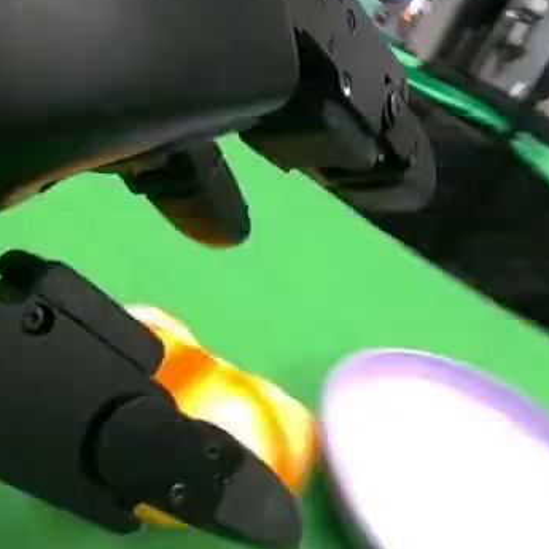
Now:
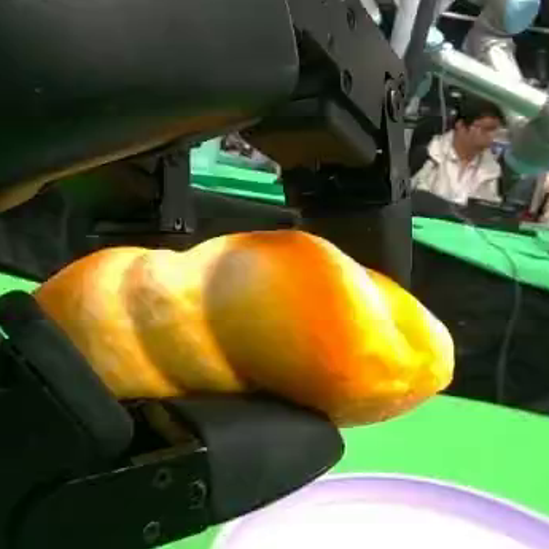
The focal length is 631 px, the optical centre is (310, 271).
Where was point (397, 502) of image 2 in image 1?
[464, 398]
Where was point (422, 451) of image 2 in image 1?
[488, 365]
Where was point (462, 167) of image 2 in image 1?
out of view
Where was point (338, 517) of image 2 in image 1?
[414, 394]
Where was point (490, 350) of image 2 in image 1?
out of view
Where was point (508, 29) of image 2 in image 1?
out of view
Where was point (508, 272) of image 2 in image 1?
out of view
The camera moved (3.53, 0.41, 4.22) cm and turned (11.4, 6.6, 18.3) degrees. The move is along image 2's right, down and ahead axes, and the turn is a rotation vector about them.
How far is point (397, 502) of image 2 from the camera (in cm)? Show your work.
Match in image 1: (464, 398)
Lens distortion: small
Corrected for the turn = (464, 398) rotated by (-11.4, -6.6, -18.3) degrees = (449, 482)
Parallax in x = 449 - 397 = 52 px
Pixels from centre = 449 - 310 = 139 px
Depth = (focal length * move right - pixels from centre * move ahead) / parallax = (631 * 3.53 - 139 * 4.22) / 52 = (2227.43 - 586.58) / 52 = 1640.85 / 52 = 31.6 cm
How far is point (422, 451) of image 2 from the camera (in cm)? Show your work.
Match in image 1: (488, 365)
Lens distortion: small
Corrected for the turn = (488, 365) rotated by (-11.4, -6.6, -18.3) degrees = (459, 441)
Parallax in x = 459 - 422 = 37 px
Pixels from centre = 459 - 310 = 149 px
Depth = (focal length * move right - pixels from centre * move ahead) / parallax = (631 * 3.53 - 149 * 4.22) / 37 = (2227.43 - 628.78) / 37 = 1598.65 / 37 = 43.2 cm
